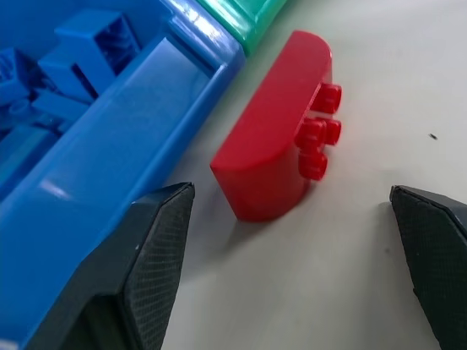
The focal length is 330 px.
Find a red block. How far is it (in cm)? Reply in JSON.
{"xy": [274, 134], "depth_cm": 9.2}
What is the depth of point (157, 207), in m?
0.074
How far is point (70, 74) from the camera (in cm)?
13.9
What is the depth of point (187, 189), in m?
0.093
